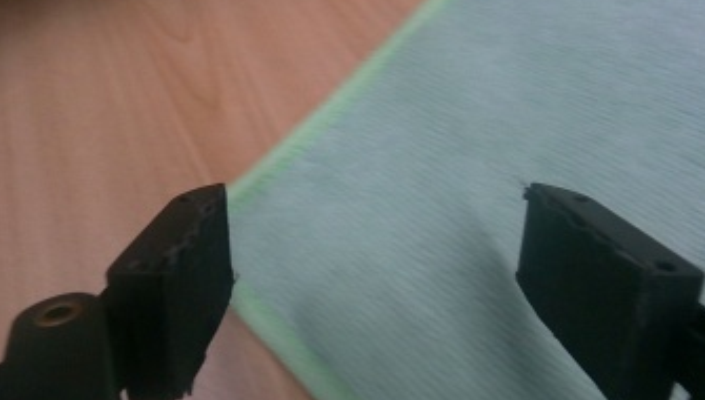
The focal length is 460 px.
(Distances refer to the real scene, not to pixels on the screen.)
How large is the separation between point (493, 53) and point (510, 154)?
41 millimetres

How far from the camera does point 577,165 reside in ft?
0.45

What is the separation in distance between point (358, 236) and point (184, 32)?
0.389 feet

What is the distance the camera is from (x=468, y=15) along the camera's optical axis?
168 millimetres

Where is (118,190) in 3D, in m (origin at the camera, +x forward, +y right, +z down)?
(0.155, -0.081, -0.003)

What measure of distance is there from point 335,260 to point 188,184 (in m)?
0.06

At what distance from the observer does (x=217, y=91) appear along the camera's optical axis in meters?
0.17

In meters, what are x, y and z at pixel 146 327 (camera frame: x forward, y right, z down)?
(0.067, -0.030, 0.019)

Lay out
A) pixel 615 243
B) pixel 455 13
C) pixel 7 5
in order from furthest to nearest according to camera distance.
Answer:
pixel 7 5 → pixel 455 13 → pixel 615 243

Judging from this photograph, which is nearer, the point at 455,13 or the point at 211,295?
the point at 211,295

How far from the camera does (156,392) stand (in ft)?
0.23

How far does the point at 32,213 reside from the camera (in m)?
0.16

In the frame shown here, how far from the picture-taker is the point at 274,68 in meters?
0.17

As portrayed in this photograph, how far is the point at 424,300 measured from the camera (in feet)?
0.41

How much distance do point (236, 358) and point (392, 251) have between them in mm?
53

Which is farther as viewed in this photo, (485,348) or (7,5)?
(7,5)

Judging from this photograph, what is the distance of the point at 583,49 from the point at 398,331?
112 millimetres

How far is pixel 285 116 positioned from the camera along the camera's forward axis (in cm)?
15.9

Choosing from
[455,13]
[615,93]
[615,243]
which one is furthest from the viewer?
[455,13]

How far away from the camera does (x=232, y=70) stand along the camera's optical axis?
0.565ft

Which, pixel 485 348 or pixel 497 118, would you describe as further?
pixel 497 118

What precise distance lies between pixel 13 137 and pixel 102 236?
6.7cm

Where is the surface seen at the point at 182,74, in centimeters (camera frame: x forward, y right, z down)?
(17.5, -6.7, -4.9)
